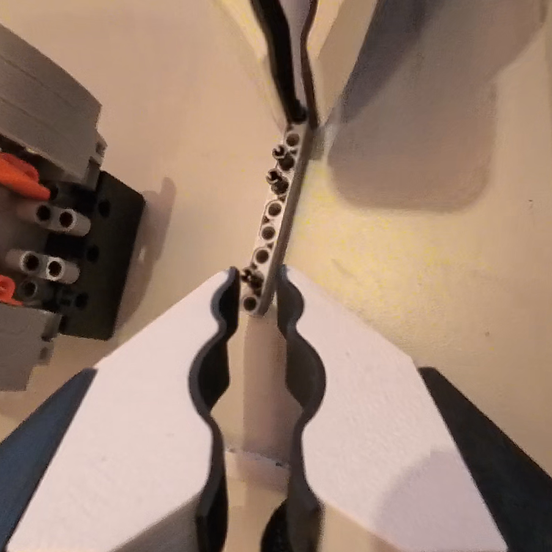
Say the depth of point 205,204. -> 18.2 centimetres
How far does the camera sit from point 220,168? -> 18.4 centimetres
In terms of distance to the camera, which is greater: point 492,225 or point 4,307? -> Point 492,225
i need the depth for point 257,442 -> 15.8 centimetres
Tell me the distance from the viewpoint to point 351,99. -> 17.4 centimetres
